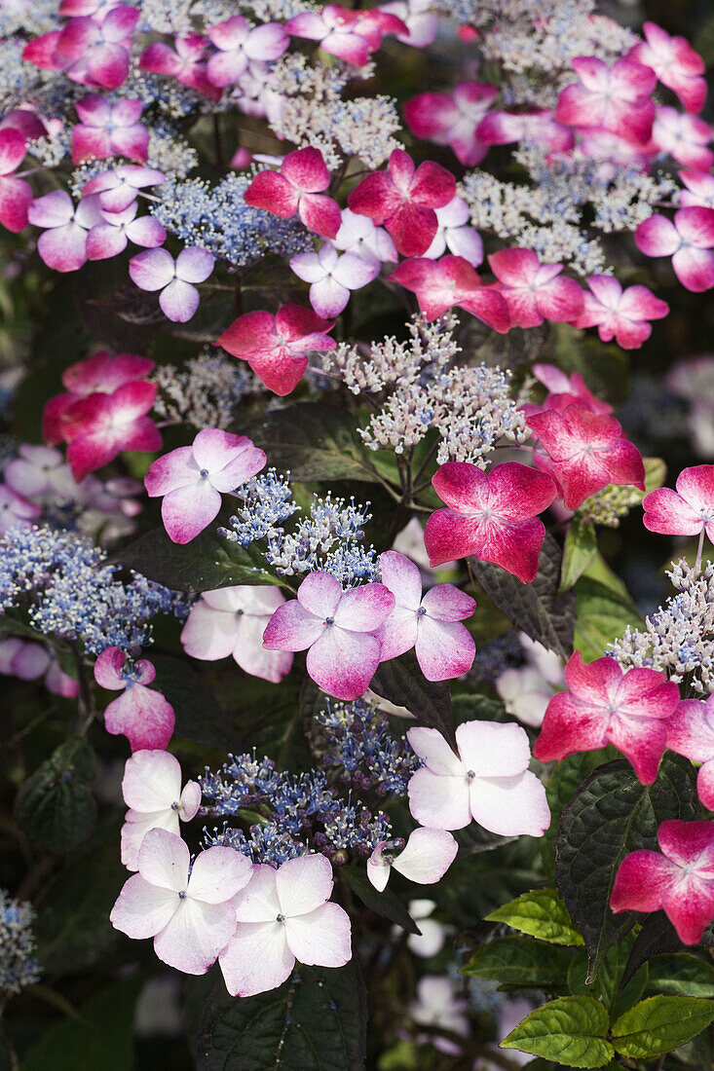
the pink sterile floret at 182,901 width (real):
28 mm.
